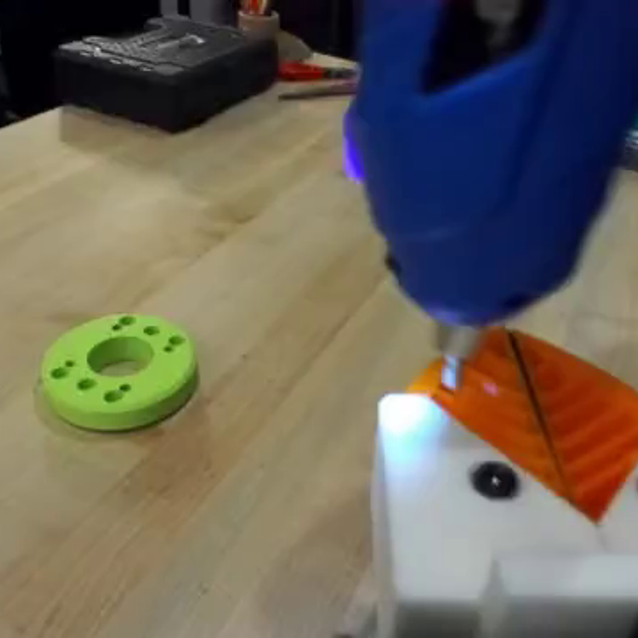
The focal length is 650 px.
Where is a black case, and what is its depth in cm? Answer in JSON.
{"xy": [165, 77], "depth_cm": 67.5}
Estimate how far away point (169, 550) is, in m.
0.314
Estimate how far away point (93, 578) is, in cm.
29.8
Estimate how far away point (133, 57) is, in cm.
70.7
